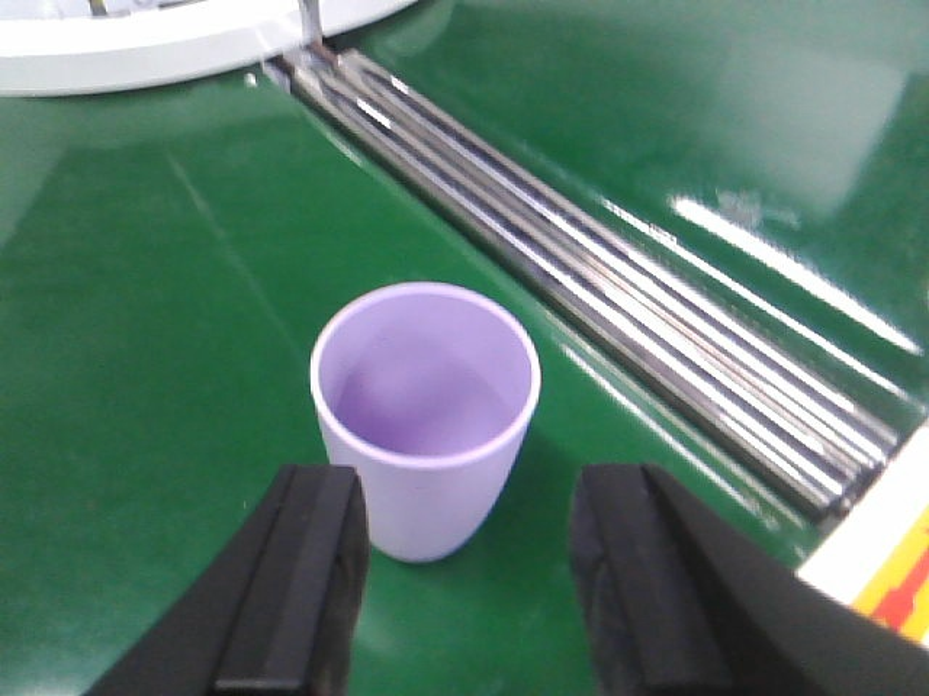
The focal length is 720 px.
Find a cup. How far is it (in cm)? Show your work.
Pixel: (427, 376)
Edge pixels: (373, 292), (488, 511)
Apparent span = √((488 - 373)² + (511 - 292)²) = 247 px
Physical span ≈ 9.9 cm
Distance from the camera = focal length × physical span / apparent span = 720 × 9.9 / 247 = 28.9 cm
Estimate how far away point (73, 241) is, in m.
0.445
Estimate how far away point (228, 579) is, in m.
0.084
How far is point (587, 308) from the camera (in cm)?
40.8
